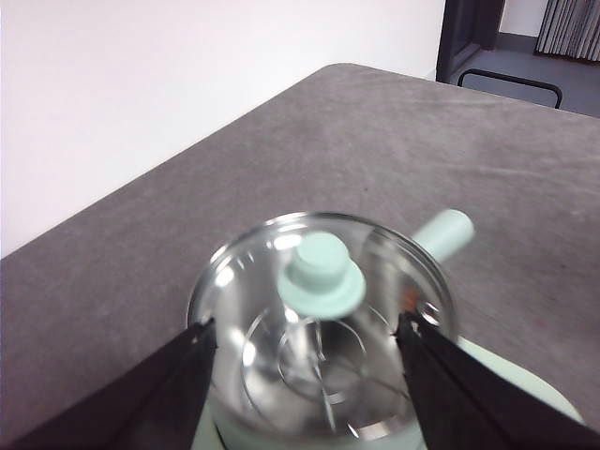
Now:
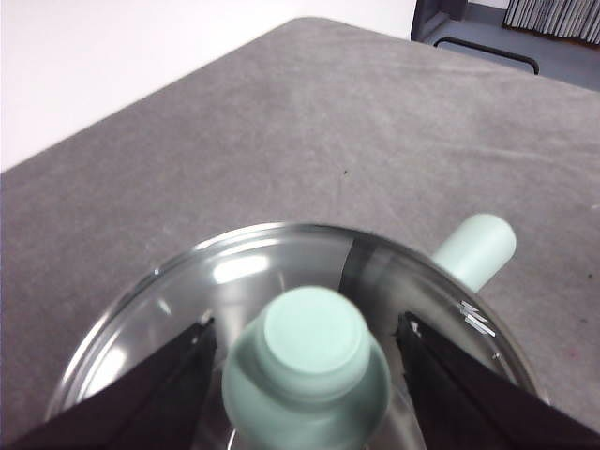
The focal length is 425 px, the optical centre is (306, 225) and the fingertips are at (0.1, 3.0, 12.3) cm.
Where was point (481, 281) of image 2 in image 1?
[443, 253]
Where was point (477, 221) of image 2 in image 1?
[445, 214]
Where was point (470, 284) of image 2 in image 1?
[433, 253]
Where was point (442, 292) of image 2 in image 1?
[410, 252]
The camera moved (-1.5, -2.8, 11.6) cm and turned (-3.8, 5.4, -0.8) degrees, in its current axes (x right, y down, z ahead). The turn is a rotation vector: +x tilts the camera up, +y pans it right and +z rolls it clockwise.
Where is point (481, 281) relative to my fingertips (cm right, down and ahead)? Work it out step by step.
Match in image 1: (443, 253)
Lens distortion: small
Without the rotation = (443, 253) rotated by (3.8, -5.4, 0.8) degrees = (400, 226)
Shift in x = 400 - 481 = -81 px
Pixels from centre = 400 - 306 = 94 px
Depth = (focal length · move right - pixels from centre · move ahead) / shift = (425 · (-1.5) - 94 · 11.6) / (-81) = (-637.5 - 1090.4) / (-81) = -1727.9 / (-81) = 21.3 cm
Right of the camera = (x - centre x) · depth / focal length = (481 - 306) · 21.3 / 425 = 8.8 cm
Down from the camera = (y - centre y) · depth / focal length = (281 - 225) · 21.3 / 425 = 2.8 cm
Offset = (right, down, depth) - fingertips = (8.8, 2.8, 21.3) - (0.1, 3.0, 12.3) = (8.7, -0.2, 9.0) cm
Would closing now pinch that exact spot? no
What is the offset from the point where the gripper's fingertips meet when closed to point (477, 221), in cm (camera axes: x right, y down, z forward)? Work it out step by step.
Match in image 1: (445, 214)
Lens distortion: small
Without the rotation = (445, 214) rotated by (3.8, -5.4, 0.8) degrees = (403, 188)
Shift in x = 403 - 477 = -74 px
Pixels from centre = 403 - 306 = 97 px
Depth = (focal length · move right - pixels from centre · move ahead) / shift = (425 · (-1.5) - 97 · 11.6) / (-74) = (-637.5 - 1125.2) / (-74) = -1762.7 / (-74) = 23.8 cm
Right of the camera = (x - centre x) · depth / focal length = (477 - 306) · 23.8 / 425 = 9.6 cm
Down from the camera = (y - centre y) · depth / focal length = (221 - 225) · 23.8 / 425 = -0.2 cm
Offset = (right, down, depth) - fingertips = (9.6, -0.2, 23.8) - (0.1, 3.0, 12.3) = (9.5, -3.2, 11.5) cm
Would closing now pinch that exact spot? no
